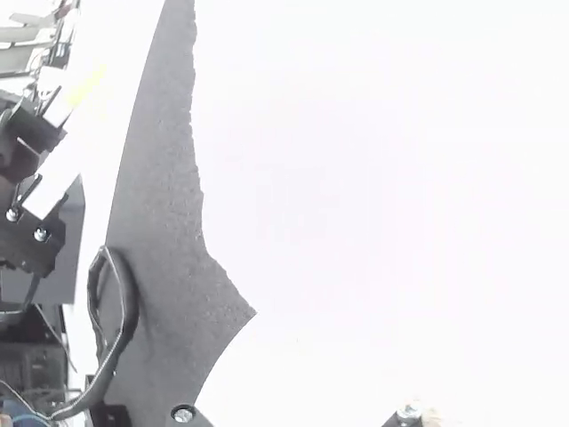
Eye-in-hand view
Q1. how far away is the surface at (x=28, y=56) from the camera in this shot
I need it in mm. Use a full sentence.
A1. The z-distance from the camera to the surface at (x=28, y=56) is 2153 millimetres.

Q2. Depth check: is the surface at (x=58, y=176) in front of the surface at (x=13, y=326) from the camera's point of view? (yes/no)
A2. Yes

Q3. Along the viewing direction, how far away is the surface at (x=132, y=345)? I need it in mm. Use a full sentence.
A3. In camera coordinates, the surface at (x=132, y=345) has a depth of 407 millimetres.

Q4. I want to know how far the surface at (x=137, y=147) is from the camera. I need it in mm. Use a full sentence.
A4. From where the picture was taken, the surface at (x=137, y=147) is about 413 millimetres away.

Q5. Work out how far the surface at (x=440, y=98) is from the camera's viewpoint. I need it in mm. Use a full sentence.
A5. The range from the camera to the surface at (x=440, y=98) is 134 millimetres.

Q6. Would the surface at (x=91, y=369) be more than 400 millimetres from the camera in this shot? (yes/no)
A6. Yes

Q7. Give an estimate of the distance between the surface at (x=58, y=176) and the surface at (x=91, y=369). I need it in mm. Use a full sentence.
A7. The distance of the surface at (x=58, y=176) from the surface at (x=91, y=369) is about 545 millimetres.

